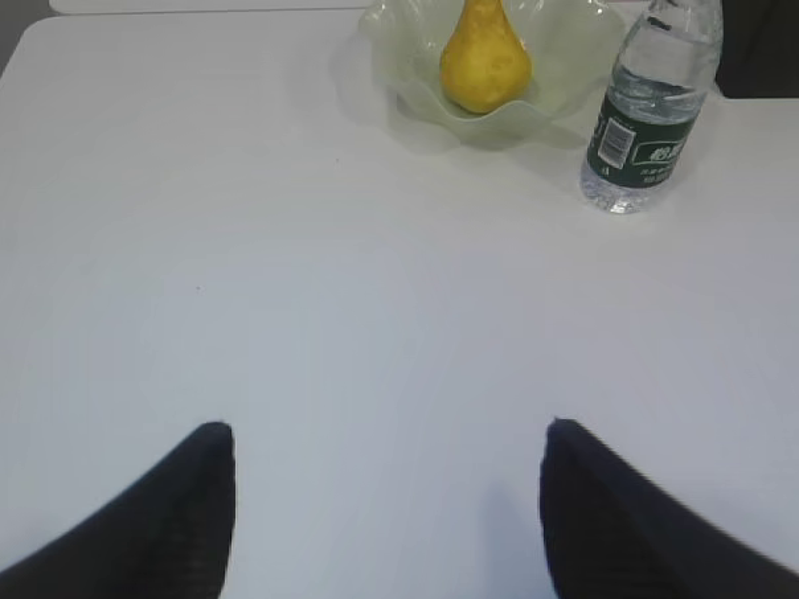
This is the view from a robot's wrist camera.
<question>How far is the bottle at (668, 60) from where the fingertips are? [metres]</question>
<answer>Measured at the fingertips, my distance to the bottle at (668, 60) is 0.359 metres.</answer>
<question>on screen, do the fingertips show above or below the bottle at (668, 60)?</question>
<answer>In the picture, the fingertips are below the bottle at (668, 60).</answer>
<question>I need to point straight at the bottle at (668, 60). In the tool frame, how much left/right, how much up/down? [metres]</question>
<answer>In gripper coordinates, pointing the fingers straight at the bottle at (668, 60) calls for a shift of 0.168 metres right and 0.063 metres up.</answer>
